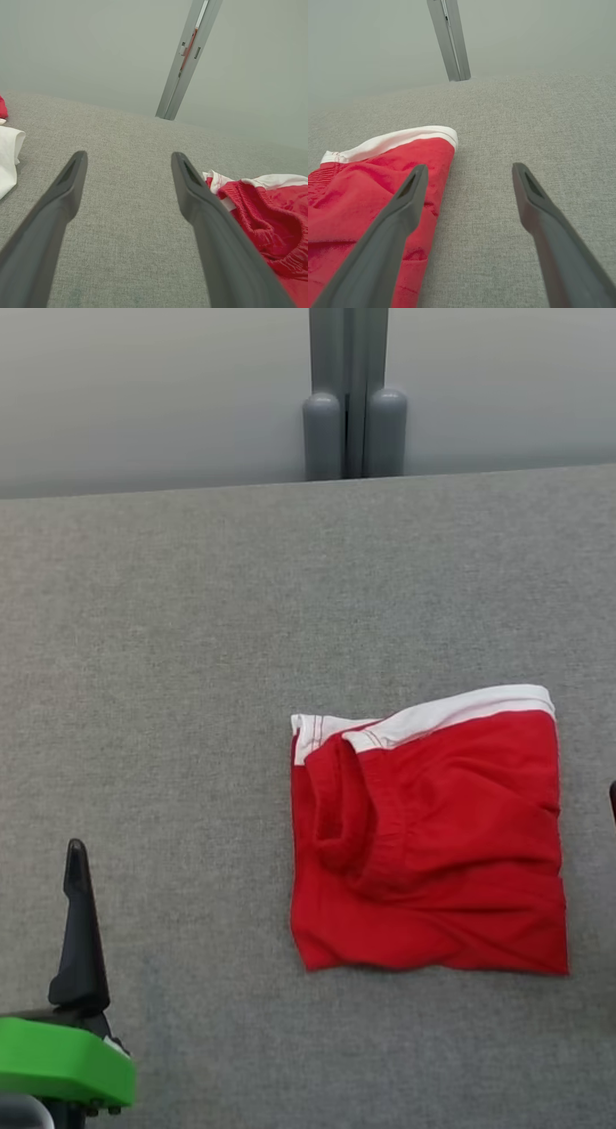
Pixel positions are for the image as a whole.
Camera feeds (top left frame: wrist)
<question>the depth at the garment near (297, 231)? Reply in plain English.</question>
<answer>By my estimate, the garment near (297, 231) is 20.7 centimeters from the camera.</answer>
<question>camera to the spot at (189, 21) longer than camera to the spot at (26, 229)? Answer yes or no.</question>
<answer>yes</answer>
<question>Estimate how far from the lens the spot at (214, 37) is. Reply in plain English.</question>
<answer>From where the picture was taken, the spot at (214, 37) is about 65.1 centimeters away.</answer>
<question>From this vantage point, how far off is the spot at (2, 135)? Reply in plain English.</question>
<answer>The spot at (2, 135) is at a depth of 19.8 centimeters.</answer>
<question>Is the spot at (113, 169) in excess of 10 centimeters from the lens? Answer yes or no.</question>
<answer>yes</answer>
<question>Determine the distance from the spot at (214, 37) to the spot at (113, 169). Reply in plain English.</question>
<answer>The spot at (113, 169) lies at a distance from the spot at (214, 37) of about 58.6 centimeters.</answer>
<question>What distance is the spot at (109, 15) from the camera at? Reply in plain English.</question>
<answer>The spot at (109, 15) lies at roughly 57.5 centimeters from the camera.</answer>
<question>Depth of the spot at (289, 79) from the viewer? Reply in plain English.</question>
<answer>From the viewpoint of this photo, the spot at (289, 79) is 75.9 centimeters away.</answer>
